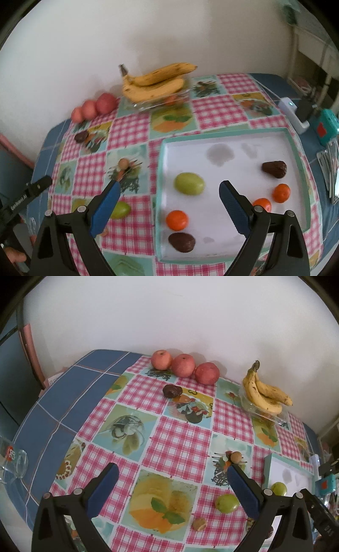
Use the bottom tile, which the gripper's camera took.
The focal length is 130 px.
(1) With the gripper opened to 7 cm, will the dark fruit at 172,391 fit between the fingers? Answer yes or no.
Solution: Yes
(2) What's the distance to the small brown fruit at 235,457 from the camera position (centimetres)? No need to be exact.
Solution: 25 cm
(3) dist the small brown fruit at 235,457 to the dark fruit at 172,391 (centimetres)? No need to be exact.
Solution: 21 cm
